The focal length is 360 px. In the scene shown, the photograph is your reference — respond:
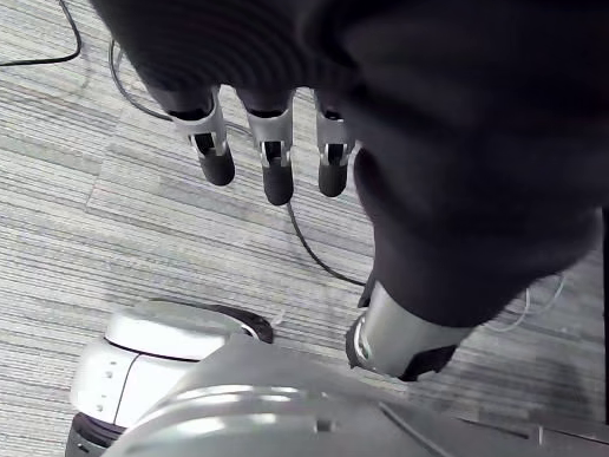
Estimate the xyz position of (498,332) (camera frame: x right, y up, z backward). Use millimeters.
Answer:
(369, -198, -642)

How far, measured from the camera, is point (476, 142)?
46mm

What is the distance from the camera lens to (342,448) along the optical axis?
11.2 centimetres

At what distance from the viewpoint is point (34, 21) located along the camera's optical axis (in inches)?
22.85

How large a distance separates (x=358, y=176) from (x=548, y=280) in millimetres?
805

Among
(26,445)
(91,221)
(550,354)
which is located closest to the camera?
(26,445)

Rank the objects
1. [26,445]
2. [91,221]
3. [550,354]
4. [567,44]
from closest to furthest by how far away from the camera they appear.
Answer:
[567,44], [26,445], [91,221], [550,354]

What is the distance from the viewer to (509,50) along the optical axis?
0.039 meters

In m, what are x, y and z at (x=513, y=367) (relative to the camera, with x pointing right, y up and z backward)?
(0.395, -0.262, -0.632)

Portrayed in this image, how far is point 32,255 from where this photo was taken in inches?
19.41

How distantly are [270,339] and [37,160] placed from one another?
42.9 cm

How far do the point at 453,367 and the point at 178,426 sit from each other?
0.601 meters

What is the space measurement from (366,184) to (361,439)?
0.311 ft

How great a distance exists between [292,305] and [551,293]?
54.9 cm

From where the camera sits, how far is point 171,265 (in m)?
0.535

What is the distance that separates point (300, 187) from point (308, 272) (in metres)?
0.151

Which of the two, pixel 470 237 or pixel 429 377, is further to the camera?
pixel 429 377

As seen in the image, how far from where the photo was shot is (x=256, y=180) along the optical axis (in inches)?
23.92

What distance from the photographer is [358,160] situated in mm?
73

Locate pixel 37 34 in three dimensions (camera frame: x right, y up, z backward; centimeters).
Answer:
(-41.8, 30.2, -57.6)

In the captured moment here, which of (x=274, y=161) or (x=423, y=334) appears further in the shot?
(x=274, y=161)

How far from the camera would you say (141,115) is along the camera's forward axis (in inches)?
23.11

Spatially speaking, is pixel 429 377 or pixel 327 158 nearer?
pixel 327 158
